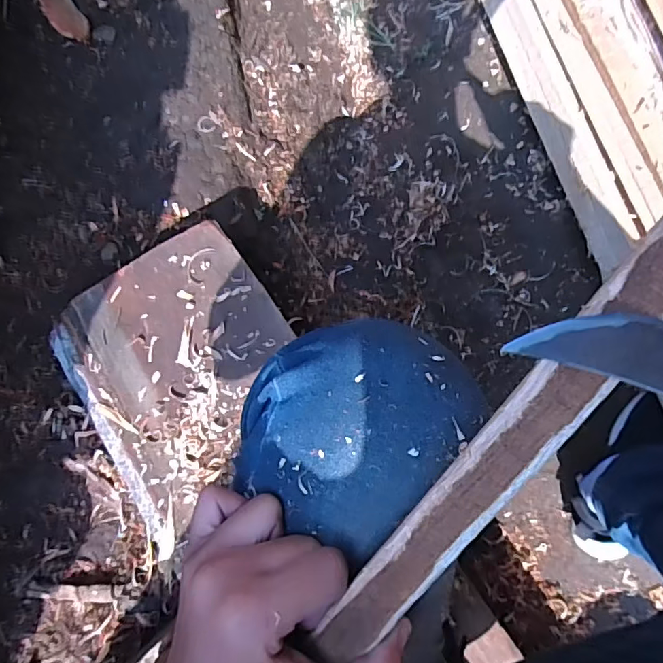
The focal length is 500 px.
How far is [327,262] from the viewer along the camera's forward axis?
934 millimetres

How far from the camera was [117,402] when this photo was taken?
2.344 feet

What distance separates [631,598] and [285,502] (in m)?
0.755

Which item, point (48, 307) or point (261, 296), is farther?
point (48, 307)

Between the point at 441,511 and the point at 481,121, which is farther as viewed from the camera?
the point at 481,121

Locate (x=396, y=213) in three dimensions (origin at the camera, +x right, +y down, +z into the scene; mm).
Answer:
(123, -224, 939)

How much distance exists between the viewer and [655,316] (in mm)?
168

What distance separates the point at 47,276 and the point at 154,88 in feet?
1.258

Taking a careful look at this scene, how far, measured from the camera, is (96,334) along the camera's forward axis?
725mm

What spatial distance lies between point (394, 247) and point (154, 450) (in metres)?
0.532

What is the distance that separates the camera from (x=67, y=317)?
733mm

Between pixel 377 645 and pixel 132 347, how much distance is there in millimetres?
599

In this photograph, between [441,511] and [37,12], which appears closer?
[441,511]

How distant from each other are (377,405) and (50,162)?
87.8cm

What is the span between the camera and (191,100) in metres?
0.889

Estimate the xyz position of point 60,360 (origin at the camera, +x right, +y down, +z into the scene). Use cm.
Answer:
(-41.9, 4.4, 77.8)

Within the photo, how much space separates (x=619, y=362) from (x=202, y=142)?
0.860 m

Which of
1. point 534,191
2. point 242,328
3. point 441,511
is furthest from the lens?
point 534,191

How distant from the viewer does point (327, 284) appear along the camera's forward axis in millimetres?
928

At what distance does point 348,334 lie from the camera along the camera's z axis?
26.6 cm

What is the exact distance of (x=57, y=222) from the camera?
2.799 feet

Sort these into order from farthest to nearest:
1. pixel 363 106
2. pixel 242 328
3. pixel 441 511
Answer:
pixel 363 106
pixel 242 328
pixel 441 511

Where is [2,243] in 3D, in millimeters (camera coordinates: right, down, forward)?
(-546, -147, 827)
